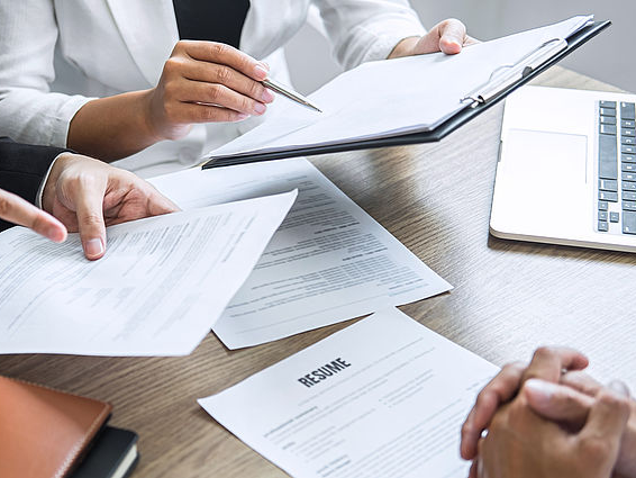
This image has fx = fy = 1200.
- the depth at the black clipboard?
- The depth is 82.2cm.
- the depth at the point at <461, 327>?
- The depth is 81.8cm.
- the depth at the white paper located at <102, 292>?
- The depth is 78.0cm.
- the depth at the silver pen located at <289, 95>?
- The depth is 96.5cm.
